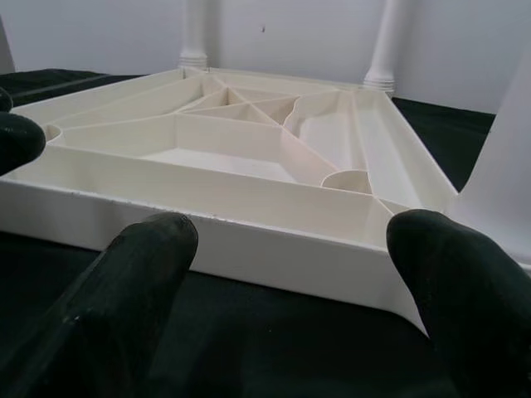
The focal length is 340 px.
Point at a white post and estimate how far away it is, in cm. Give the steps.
Location: (192, 51)
Endpoints: (182, 34), (203, 34)
Apparent span = 203 − 182 = 21 px
Physical span ≈ 3.5 cm
Distance = focal length × physical span ÷ apparent span = 340 × 3.5 ÷ 21 = 56.7 cm
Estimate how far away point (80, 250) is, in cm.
18.2
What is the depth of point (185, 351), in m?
0.13
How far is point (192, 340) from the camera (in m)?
0.14
